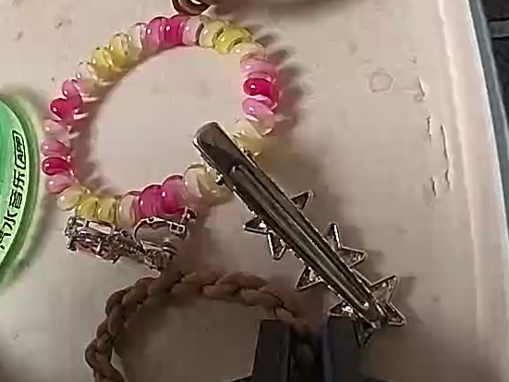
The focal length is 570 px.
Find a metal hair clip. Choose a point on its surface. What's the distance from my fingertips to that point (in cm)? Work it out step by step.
Where the fingertips would meet: at (304, 351), depth ≈ 12.9 cm
Metal hair clip: at (280, 220), depth ≈ 13.0 cm
Forward = object depth - fingertip depth = 13.0 - 12.9 = 0.1 cm
Right of the fingertips ≈ -0.5 cm
Down from the fingertips ≈ -3.1 cm
Straight-line distance = √(forward² + right² + down²) = √(0.1² + (-0.5)² + (-3.1)²) = 3.1 cm
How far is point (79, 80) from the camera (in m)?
0.166
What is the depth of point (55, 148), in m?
0.158
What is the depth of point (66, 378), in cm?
14.3
